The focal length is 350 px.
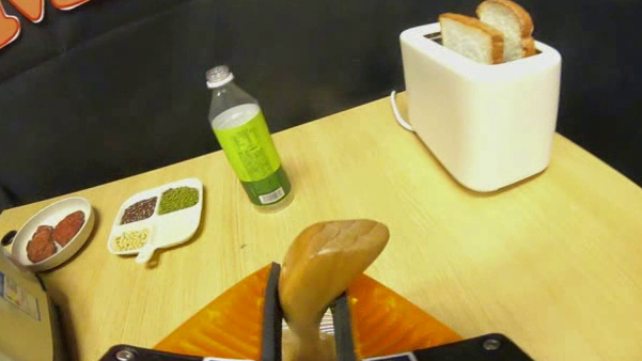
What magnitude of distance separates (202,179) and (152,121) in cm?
18.0

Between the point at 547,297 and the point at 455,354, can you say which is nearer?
the point at 455,354

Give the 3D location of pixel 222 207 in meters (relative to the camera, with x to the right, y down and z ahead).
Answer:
(-0.136, 0.047, 0.463)

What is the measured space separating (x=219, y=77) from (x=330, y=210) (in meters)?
0.216

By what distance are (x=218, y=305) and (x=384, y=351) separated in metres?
0.062

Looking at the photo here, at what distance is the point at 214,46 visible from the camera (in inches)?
20.41

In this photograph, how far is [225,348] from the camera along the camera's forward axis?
0.093 m

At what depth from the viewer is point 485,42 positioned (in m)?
0.261

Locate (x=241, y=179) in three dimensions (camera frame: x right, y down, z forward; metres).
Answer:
(-0.096, 0.001, 0.410)

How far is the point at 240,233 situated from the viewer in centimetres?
41.2

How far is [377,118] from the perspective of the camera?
563 millimetres

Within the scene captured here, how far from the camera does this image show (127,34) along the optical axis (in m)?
0.463

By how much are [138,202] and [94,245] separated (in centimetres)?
11.4

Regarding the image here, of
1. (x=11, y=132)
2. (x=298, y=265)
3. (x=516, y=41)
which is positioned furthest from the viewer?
(x=11, y=132)

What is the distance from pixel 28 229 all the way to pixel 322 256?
2.243ft

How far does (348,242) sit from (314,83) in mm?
541

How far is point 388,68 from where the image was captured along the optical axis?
1.996 ft

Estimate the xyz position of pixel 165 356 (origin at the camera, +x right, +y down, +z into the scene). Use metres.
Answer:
(-0.042, 0.060, 0.078)

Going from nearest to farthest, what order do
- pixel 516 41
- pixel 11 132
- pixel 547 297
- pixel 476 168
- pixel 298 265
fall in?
pixel 298 265
pixel 547 297
pixel 516 41
pixel 476 168
pixel 11 132

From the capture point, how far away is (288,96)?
60.9 centimetres

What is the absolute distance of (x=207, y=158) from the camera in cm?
59.6

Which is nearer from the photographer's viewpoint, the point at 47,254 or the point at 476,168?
the point at 476,168
